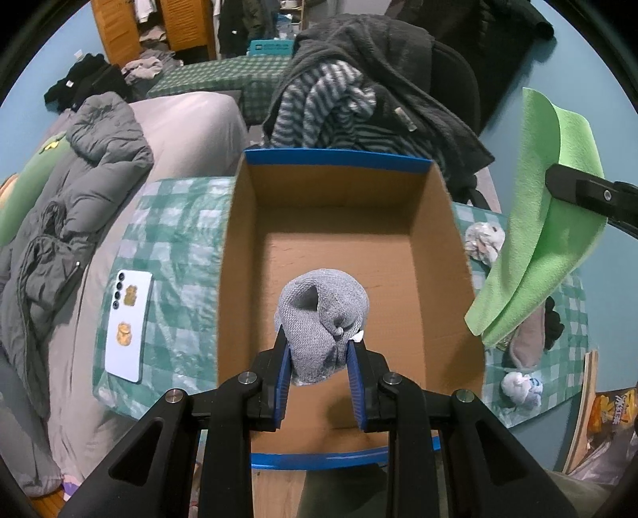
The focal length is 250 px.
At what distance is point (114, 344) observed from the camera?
0.816ft

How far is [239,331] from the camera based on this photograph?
9.21 inches

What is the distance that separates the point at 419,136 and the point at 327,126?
0.204m

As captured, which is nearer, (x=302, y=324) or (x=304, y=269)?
(x=302, y=324)

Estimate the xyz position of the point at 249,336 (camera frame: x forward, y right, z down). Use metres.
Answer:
(0.268, -0.079, 0.079)

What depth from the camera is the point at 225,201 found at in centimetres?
34.4

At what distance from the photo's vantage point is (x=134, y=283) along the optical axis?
11.19 inches

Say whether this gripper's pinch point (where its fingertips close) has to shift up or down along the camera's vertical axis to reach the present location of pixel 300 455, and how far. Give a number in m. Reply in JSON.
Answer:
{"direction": "down", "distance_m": 0.115}

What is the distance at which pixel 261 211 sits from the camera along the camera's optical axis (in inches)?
13.27

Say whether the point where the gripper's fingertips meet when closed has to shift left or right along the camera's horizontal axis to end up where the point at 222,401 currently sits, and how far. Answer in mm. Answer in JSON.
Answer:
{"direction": "left", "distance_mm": 29}

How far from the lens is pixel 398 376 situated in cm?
7.7

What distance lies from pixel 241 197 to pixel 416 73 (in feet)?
1.525

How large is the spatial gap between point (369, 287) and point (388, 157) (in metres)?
0.162

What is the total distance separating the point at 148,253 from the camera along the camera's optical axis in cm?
30.5

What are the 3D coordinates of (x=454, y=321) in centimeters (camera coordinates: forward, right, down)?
(22.4, 14.3, 5.6)

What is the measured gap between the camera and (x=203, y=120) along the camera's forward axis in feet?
2.572

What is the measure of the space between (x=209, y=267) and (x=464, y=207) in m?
0.425

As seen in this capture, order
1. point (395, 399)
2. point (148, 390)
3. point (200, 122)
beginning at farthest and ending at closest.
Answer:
point (200, 122), point (148, 390), point (395, 399)

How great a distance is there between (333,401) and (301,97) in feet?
1.600

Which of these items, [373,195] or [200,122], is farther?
[200,122]

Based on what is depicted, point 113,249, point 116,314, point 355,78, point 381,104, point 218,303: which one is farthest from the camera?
point 113,249

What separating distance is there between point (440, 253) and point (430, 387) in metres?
0.165

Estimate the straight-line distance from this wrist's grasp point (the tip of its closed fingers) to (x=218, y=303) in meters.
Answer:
0.094

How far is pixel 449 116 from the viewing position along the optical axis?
0.386 metres

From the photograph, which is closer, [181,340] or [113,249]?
[181,340]

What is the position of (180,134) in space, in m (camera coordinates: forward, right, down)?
(0.740, -0.535, -0.524)

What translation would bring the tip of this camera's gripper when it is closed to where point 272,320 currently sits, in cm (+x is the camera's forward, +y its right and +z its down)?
(15.7, -5.4, 2.8)
